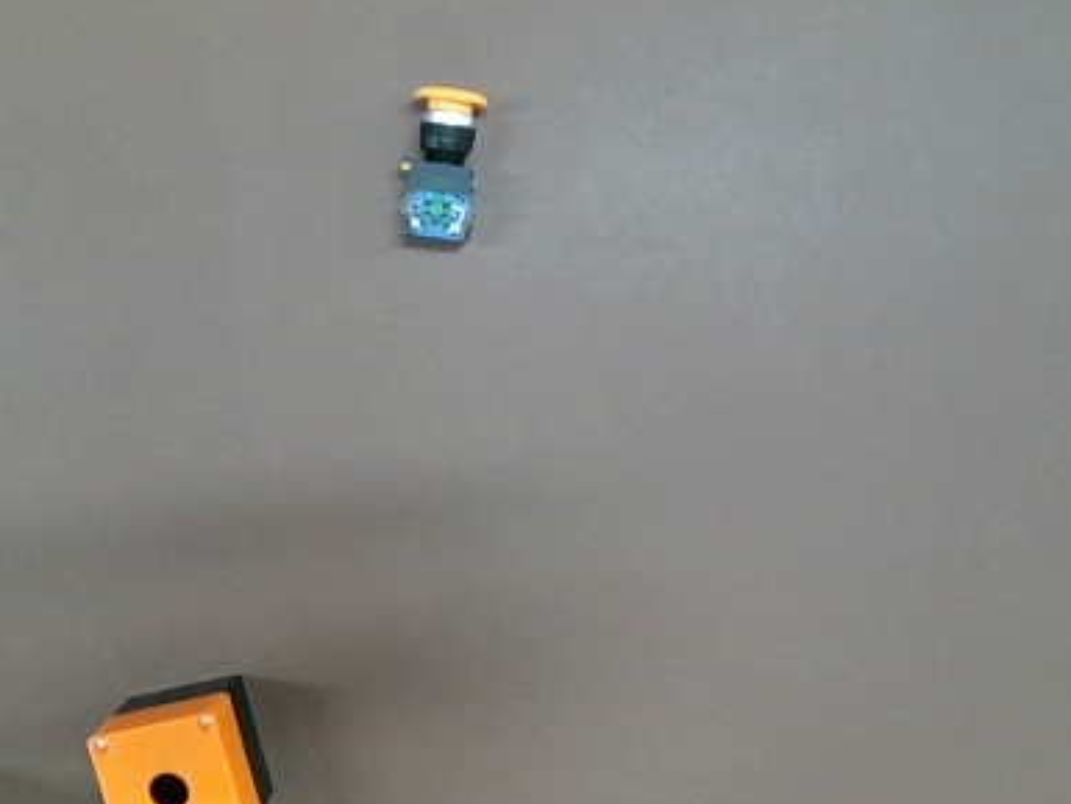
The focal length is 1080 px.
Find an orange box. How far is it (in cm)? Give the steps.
Location: (182, 772)
Opposite edges: (103, 795), (259, 752)
Span in pixels = √((259 - 103)² + (795 - 752)²) = 162 px
Physical span ≈ 8.4 cm
Depth = focal length × physical span / span in pixels = 1080 × 8.4 / 162 = 56.0 cm
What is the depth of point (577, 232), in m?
0.580
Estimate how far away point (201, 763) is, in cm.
56.8
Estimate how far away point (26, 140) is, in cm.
57.7
